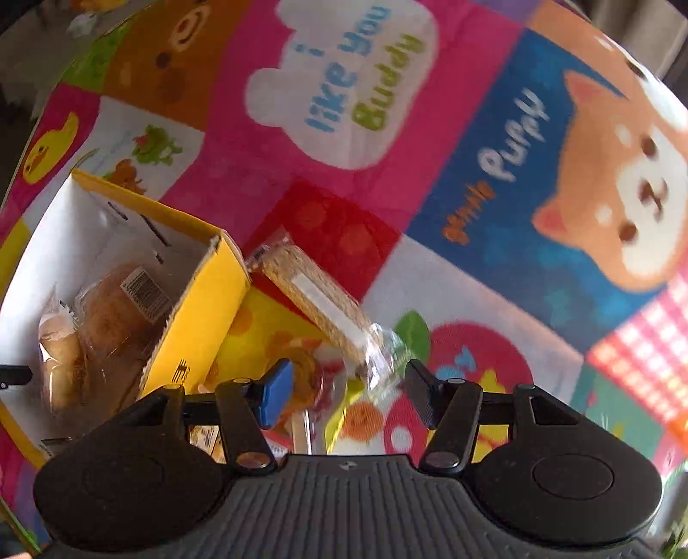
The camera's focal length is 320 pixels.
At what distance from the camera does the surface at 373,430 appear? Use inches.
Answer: 8.1 inches
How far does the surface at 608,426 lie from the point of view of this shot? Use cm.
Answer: 21.6 centimeters
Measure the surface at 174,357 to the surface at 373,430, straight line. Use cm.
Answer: 13.5 centimeters
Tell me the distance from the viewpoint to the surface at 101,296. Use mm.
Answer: 180 millimeters
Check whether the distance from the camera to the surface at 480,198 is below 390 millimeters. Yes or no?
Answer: yes
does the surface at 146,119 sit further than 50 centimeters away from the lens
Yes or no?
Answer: no
